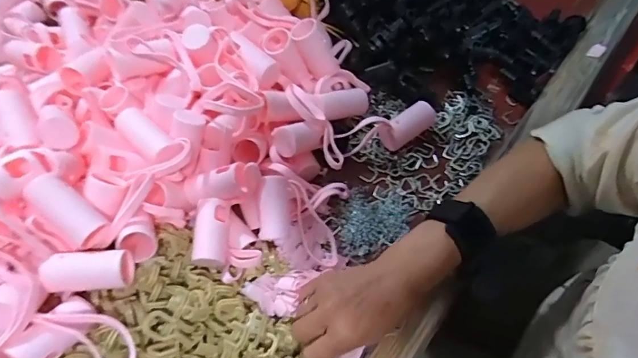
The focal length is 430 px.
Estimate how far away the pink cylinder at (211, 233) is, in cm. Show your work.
Edges: (215, 198), (209, 268)
Actual span ≈ 6.7 cm
Apparent span = √((215 - 209)² + (268 - 198)²) = 70 px
Depth = focal length × actual span / apparent span = 430 × 6.7 / 70 = 41.2 cm
